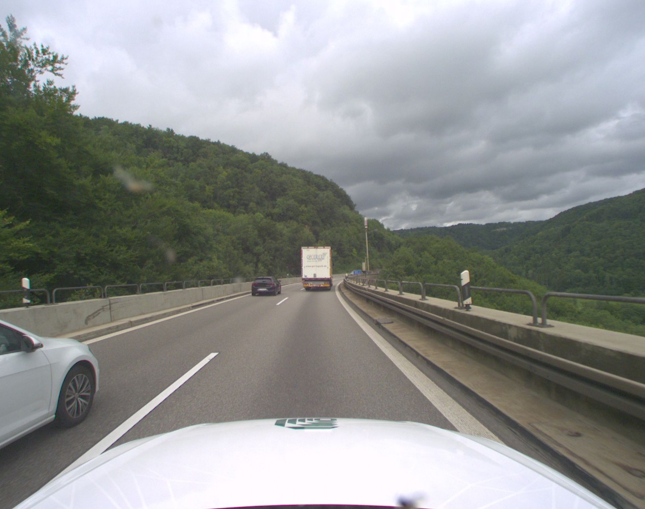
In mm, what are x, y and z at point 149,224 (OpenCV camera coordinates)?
(-9573, -1626, 20421)

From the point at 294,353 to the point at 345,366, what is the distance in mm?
1388

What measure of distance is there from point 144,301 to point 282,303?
7.24 m

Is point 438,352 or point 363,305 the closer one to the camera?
point 438,352

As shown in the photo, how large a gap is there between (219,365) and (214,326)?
511cm

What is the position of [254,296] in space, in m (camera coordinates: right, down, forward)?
(-4.77, 2.90, 26.14)

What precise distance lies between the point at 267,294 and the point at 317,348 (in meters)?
20.5

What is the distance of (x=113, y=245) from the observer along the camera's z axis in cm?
1730

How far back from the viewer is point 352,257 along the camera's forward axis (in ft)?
88.7

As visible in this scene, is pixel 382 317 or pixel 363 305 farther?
pixel 363 305

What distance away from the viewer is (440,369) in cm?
595

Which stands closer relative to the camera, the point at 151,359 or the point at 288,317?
the point at 151,359

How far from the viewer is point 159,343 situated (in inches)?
329

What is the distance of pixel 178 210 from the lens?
24940 millimetres

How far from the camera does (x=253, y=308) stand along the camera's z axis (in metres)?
17.0

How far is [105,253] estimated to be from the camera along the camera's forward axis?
56.6 feet

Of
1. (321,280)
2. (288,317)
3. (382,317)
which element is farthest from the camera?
(321,280)

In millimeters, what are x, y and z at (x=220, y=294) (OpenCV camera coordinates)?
(-6689, 2602, 24179)

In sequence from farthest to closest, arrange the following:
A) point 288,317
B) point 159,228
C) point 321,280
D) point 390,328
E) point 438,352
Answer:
point 321,280 > point 159,228 > point 288,317 > point 390,328 > point 438,352

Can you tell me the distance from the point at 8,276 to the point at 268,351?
10021 mm

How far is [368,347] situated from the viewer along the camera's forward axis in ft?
25.7

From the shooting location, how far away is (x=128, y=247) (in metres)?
19.3

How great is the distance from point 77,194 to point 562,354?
66.2 ft
